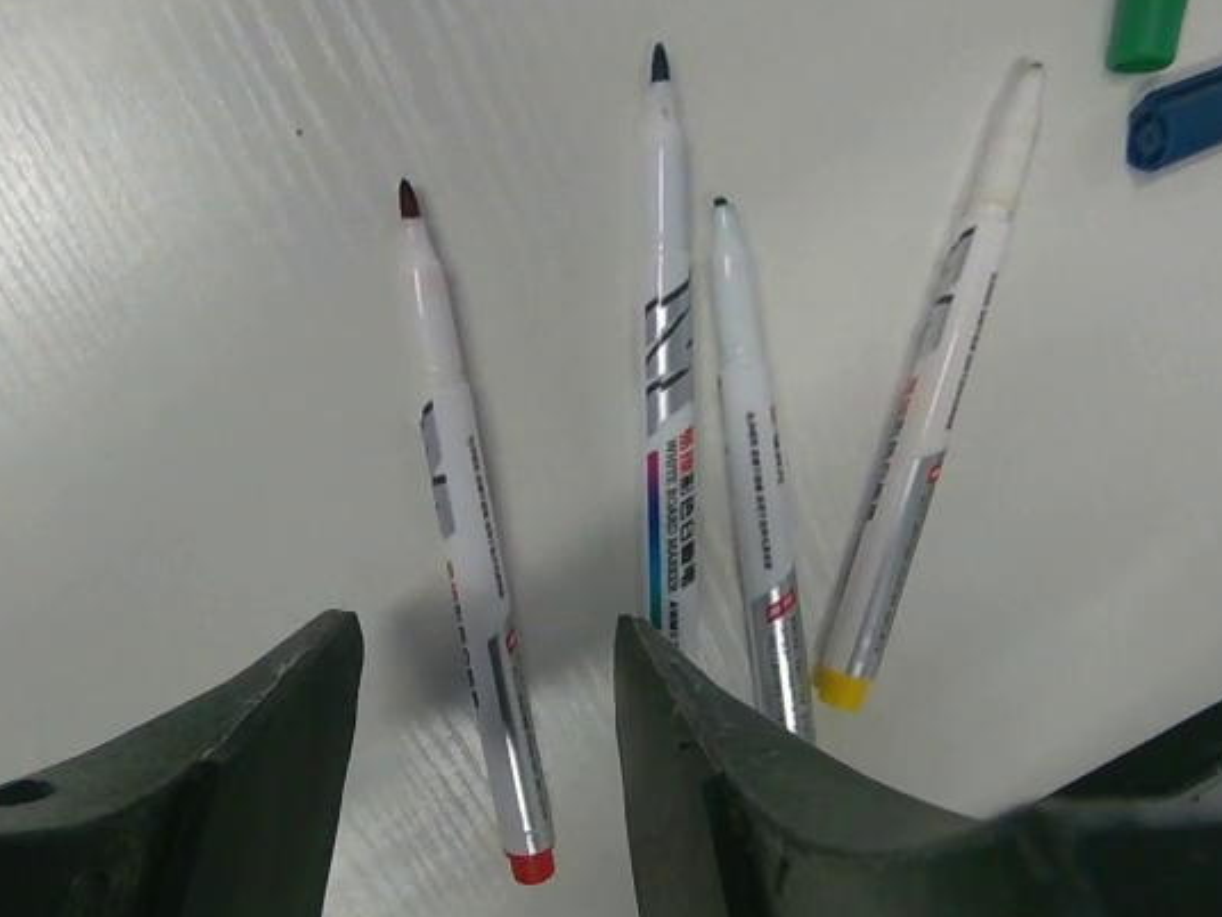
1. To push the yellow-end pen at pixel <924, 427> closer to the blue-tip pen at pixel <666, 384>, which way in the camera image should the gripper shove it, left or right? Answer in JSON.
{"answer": "left"}
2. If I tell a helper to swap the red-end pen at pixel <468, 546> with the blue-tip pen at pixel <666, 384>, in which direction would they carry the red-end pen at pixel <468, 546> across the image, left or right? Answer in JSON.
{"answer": "right"}
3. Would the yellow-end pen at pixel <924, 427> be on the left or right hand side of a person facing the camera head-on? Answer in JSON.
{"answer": "left"}
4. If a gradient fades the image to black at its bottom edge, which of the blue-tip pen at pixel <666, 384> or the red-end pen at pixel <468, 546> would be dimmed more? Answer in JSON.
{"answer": "the red-end pen"}
